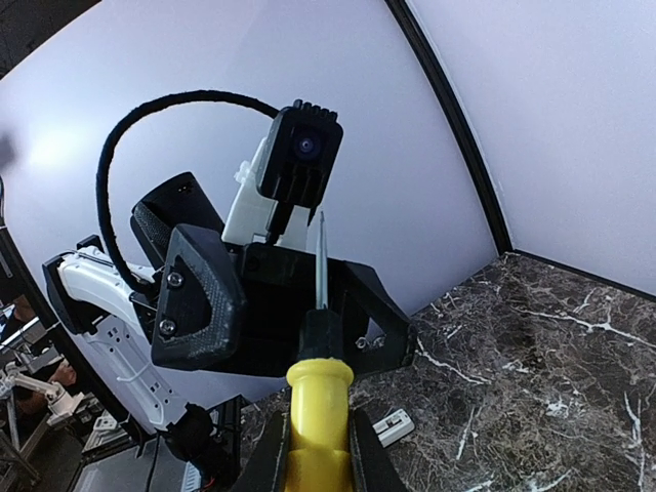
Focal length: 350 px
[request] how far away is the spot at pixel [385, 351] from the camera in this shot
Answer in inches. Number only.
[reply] 5.1
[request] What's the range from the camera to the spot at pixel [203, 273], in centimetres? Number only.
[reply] 13.4
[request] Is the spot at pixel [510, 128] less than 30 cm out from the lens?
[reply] no
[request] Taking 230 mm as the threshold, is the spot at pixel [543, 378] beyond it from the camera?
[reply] yes
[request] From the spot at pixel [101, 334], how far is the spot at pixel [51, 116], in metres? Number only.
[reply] 0.499
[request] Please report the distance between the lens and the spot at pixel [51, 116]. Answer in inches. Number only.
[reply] 22.2
